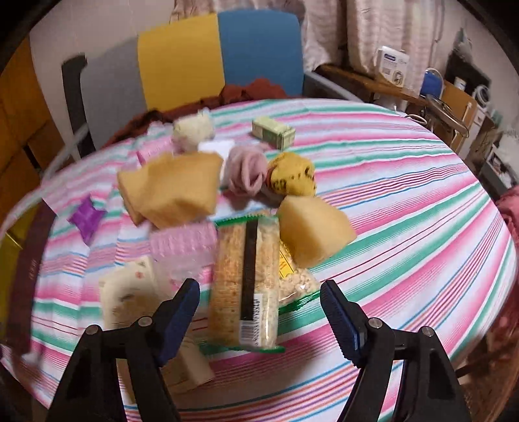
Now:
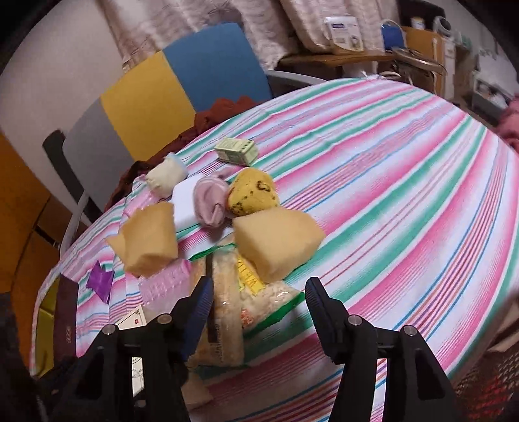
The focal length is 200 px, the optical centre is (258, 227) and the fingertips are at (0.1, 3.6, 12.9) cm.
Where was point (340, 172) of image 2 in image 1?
[366, 187]
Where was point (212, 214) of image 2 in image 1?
[253, 182]
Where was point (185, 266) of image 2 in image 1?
[213, 228]
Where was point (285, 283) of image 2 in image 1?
[311, 274]
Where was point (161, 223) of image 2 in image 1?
[209, 171]
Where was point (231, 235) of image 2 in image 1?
[259, 210]
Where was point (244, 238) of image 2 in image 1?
[293, 216]
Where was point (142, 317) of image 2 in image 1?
[149, 272]
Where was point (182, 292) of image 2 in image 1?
[205, 259]
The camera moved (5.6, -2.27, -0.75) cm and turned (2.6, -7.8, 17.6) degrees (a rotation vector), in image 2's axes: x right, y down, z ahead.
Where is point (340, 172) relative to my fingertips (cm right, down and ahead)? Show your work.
Same point in image 1: (366, 187)
Lens distortion: too large to triangulate
Depth by eye ≈ 23.8 cm
Right of the camera ≈ 10.7 cm
Down from the camera ≈ -7.2 cm
From the fingertips = (right, down, depth) − fingertips = (10.7, -7.2, 23.8) − (0.1, 3.6, 12.9) = (10.6, -10.8, 10.9) cm
Would closing now pinch that exact spot? no
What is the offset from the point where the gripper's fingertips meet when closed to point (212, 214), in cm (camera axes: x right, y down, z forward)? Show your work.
Same point in image 1: (253, 182)
Lens distortion: small
Without the rotation = (253, 182) rotated by (-2.6, 7.8, -17.6) degrees = (268, 191)
Disparity in x = 268 − 212 = 56 px
Pixels from centre = 268 − 258 = 10 px
Depth = (focal length × move right − pixels from centre × move ahead) ÷ disparity = (200 × 5.6 − 10 × (-0.75)) ÷ 56 = (1120 − (-7.5)) ÷ 56 = 1127.5 ÷ 56 = 20.1 cm
Right of the camera = (x − centre x) × depth ÷ focal length = (212 − 258) × 20.1 ÷ 200 = -4.6 cm
Down from the camera = (y − centre y) × depth ÷ focal length = (214 − 227) × 20.1 ÷ 200 = -1.3 cm
From the fingertips = (right, down, depth) − fingertips = (-4.6, -1.3, 20.1) − (0.1, 3.6, 12.9) = (-4.7, -4.9, 7.2) cm
Would closing now pinch that exact spot? no
